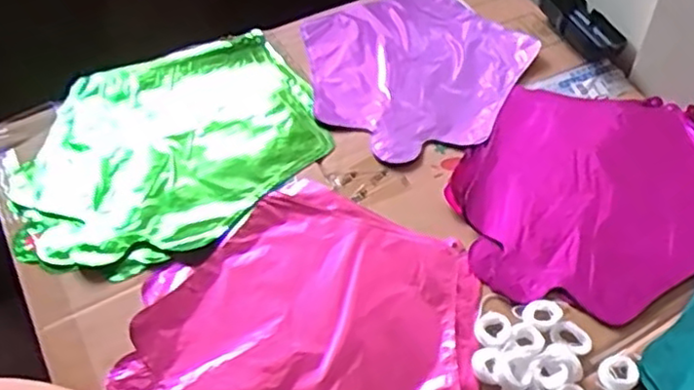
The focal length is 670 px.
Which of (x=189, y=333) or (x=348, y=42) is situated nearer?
(x=189, y=333)

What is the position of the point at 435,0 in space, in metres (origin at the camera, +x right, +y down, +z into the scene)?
(0.100, -0.219, 0.756)

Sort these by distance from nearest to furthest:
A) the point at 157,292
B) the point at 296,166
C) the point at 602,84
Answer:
the point at 157,292
the point at 296,166
the point at 602,84

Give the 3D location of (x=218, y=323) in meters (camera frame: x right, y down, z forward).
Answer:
(-0.094, 0.094, 0.505)

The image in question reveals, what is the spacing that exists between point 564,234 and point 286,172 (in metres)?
0.244

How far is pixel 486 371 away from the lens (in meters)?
0.460

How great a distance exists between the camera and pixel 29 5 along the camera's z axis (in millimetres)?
1123

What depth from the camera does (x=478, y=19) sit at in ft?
2.419

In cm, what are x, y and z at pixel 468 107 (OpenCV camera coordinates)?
(11.8, -8.5, 64.7)

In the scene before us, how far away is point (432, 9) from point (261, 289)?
0.393 m

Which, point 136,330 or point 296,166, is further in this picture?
point 296,166

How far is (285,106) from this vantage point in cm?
64.4

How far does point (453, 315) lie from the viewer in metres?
0.498

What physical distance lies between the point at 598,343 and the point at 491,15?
1.389 feet

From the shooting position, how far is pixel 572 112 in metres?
0.647

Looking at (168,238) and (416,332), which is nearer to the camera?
(416,332)

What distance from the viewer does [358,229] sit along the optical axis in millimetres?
550

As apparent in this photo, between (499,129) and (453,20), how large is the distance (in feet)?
0.569

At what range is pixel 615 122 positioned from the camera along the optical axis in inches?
25.21

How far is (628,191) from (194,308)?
1.234 feet

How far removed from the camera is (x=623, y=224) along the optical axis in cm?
55.2

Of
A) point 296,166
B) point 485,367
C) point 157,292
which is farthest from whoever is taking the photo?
point 296,166

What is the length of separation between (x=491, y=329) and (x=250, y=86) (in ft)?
1.081
